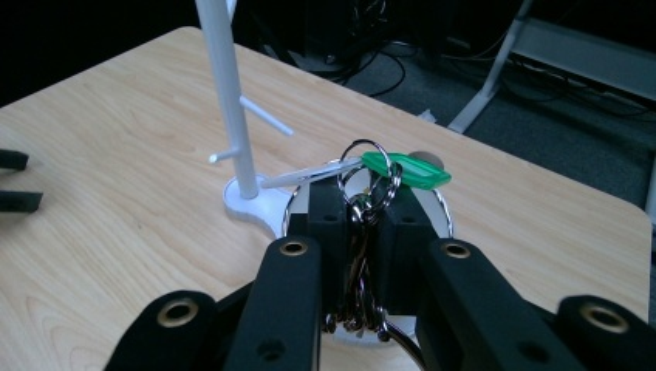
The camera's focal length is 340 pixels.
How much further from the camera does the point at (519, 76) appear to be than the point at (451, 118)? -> 8.9 inches.
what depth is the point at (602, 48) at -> 48.4 inches.
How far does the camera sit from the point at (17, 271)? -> 12.8 inches.
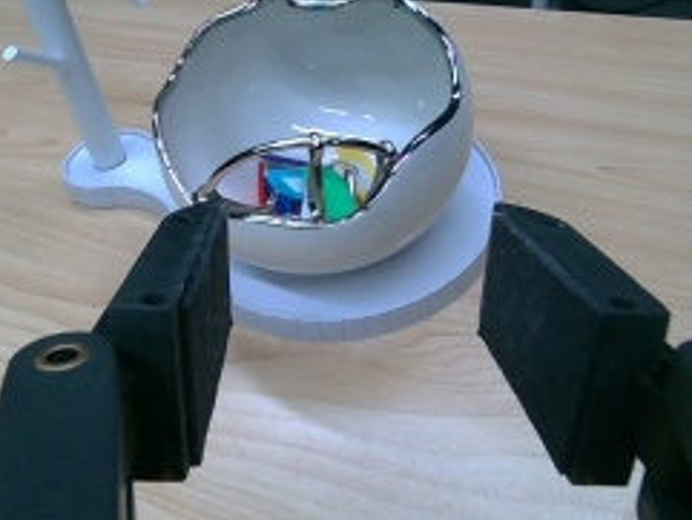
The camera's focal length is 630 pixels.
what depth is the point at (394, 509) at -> 9.0 inches.
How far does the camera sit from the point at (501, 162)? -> 13.8 inches.
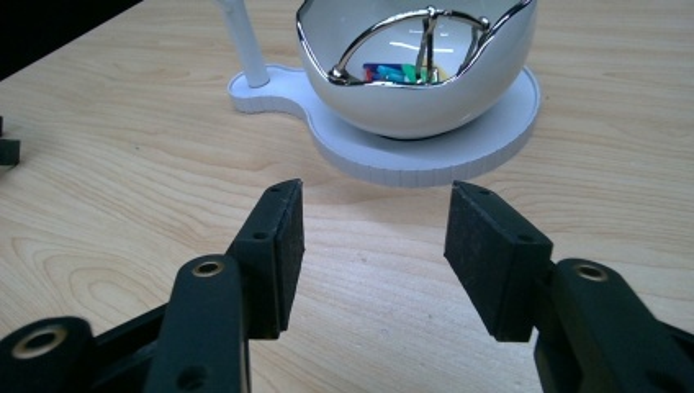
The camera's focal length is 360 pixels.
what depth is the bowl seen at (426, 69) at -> 7.1 inches.
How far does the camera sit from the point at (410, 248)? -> 7.7 inches.
